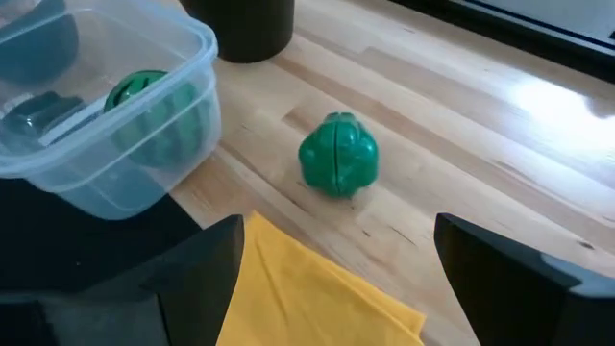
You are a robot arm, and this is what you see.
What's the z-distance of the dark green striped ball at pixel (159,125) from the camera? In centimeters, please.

The camera is 16.4 centimeters from the dark green striped ball at pixel (159,125).

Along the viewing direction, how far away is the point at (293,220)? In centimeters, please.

20.1 centimeters.

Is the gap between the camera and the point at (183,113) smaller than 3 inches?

No.

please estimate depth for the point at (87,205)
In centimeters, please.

I'd say 16.5 centimeters.

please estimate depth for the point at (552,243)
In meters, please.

0.182 meters.

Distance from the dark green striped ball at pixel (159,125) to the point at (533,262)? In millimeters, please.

Approximately 168 millimeters.

